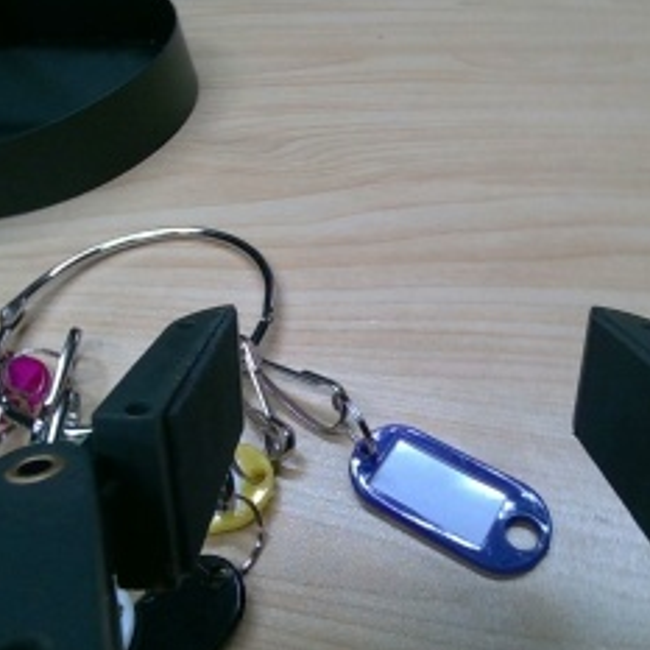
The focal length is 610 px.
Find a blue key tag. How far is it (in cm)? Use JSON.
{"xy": [447, 495], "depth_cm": 13.5}
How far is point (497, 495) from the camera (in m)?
0.13
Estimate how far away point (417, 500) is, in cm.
13.5
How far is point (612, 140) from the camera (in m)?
0.22
